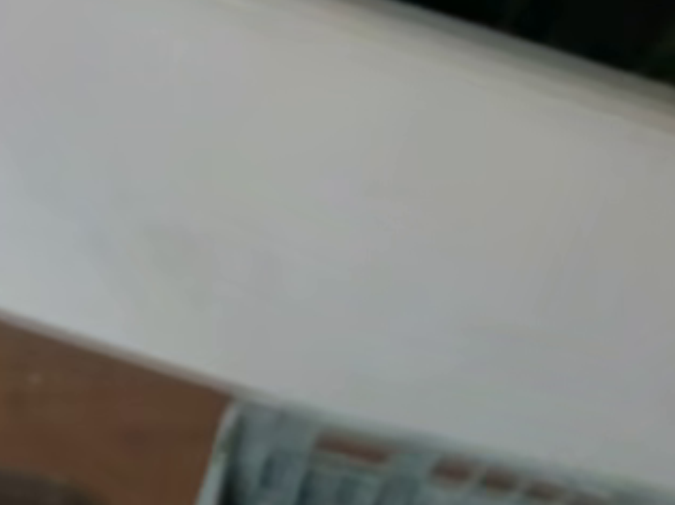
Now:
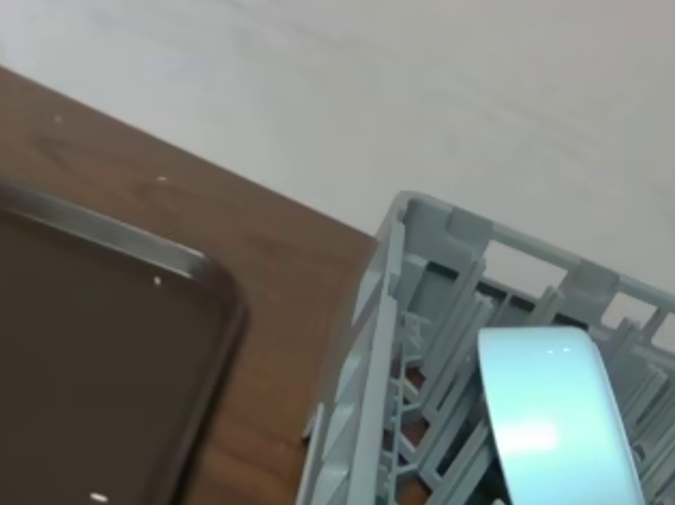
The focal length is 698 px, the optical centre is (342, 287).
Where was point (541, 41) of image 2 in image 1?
[352, 224]
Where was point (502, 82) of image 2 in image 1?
[326, 259]
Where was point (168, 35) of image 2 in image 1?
[22, 239]
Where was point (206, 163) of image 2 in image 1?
[77, 346]
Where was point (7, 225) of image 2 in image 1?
out of view
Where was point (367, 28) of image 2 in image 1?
[199, 224]
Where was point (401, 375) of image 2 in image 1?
out of view
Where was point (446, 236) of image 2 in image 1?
[279, 428]
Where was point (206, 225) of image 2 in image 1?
[72, 430]
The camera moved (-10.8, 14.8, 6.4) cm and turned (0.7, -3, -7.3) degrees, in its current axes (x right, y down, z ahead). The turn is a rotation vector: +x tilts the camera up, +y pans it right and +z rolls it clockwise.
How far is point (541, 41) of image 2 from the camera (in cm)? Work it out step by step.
Match in image 1: (352, 224)
Lens distortion: small
Without the rotation = (352, 224) rotated by (-0.7, 3, 7.3) degrees = (396, 237)
Shift in y = 237 - 41 = 196 px
Pixels from centre = 237 - 287 = -50 px
Depth = (focal length * move down - pixels from centre * move ahead) / shift = (698 * 14.8 - (-50) * 6.4) / 196 = (10330.4 - (-320)) / 196 = 10650.4 / 196 = 54.3 cm
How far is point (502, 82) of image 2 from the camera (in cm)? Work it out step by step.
Match in image 1: (326, 259)
Lens distortion: small
Without the rotation = (326, 259) rotated by (-0.7, 3, 7.3) degrees = (366, 268)
Shift in y = 268 - 82 = 186 px
Pixels from centre = 268 - 287 = -19 px
Depth = (focal length * move down - pixels from centre * move ahead) / shift = (698 * 14.8 - (-19) * 6.4) / 186 = (10330.4 - (-121.6)) / 186 = 10452 / 186 = 56.2 cm
